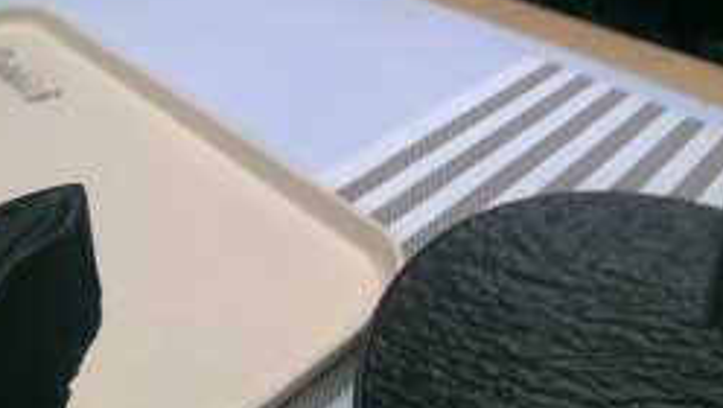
Guess how far the point at (x=666, y=109) is from the lens. Report lengths in inches. Reply in plain English.
Close to 14.6 inches.
Guess how far the point at (x=502, y=371) is from the lens. Report lengths in inches. Reply in plain English.
Close to 8.4 inches.
Guess how far the point at (x=153, y=234) is from the lens. Report lengths in inches. Reply in plain English.
Close to 10.7 inches.
Guess how far the point at (x=319, y=80) is from the lens. Report lengths in inches. Reply in plain English.
Close to 15.3 inches.
